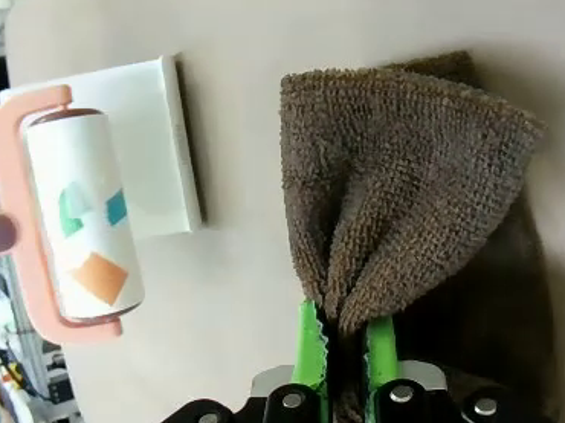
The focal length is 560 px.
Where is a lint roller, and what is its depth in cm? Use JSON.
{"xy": [57, 173], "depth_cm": 25.7}
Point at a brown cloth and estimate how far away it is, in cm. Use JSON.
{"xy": [406, 161], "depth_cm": 13.5}
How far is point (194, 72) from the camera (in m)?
0.312
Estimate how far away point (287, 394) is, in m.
0.099
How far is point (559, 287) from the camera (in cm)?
15.3
